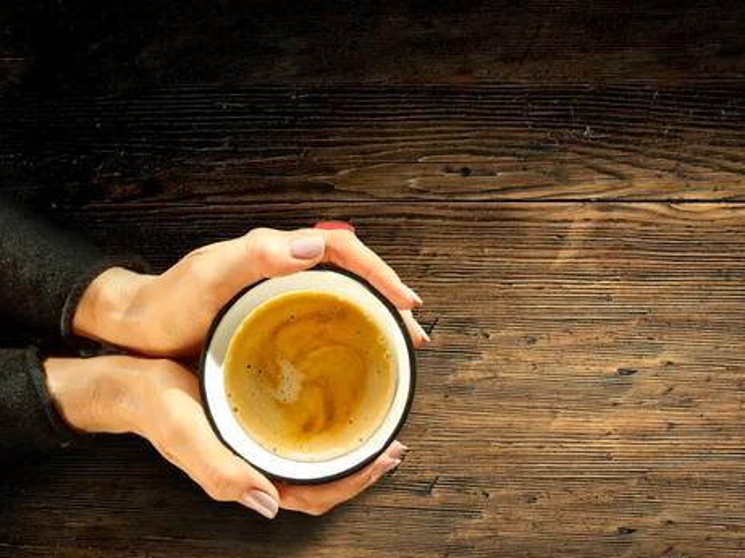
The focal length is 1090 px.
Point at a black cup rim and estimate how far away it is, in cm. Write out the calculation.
Location: (361, 463)
Edge pixels: (201, 395), (416, 366)
Size in pixels = sqrt((416 - 201)^2 + (395 - 366)^2) = 217 px
Physical size ≈ 9.0 cm
Distance = focal length * physical size / size in pixels = 1090 * 9.0 / 217 = 45.2 cm
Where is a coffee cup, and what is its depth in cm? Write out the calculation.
Location: (307, 376)
Edge pixels: (214, 429), (401, 321)
Size in pixels = sqrt((401 - 214)^2 + (429 - 321)^2) = 216 px
Physical size ≈ 9.2 cm
Distance = focal length * physical size / size in pixels = 1090 * 9.2 / 216 = 46.4 cm
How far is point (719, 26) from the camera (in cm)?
52.9
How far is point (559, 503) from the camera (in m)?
0.519
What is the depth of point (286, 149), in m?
0.527
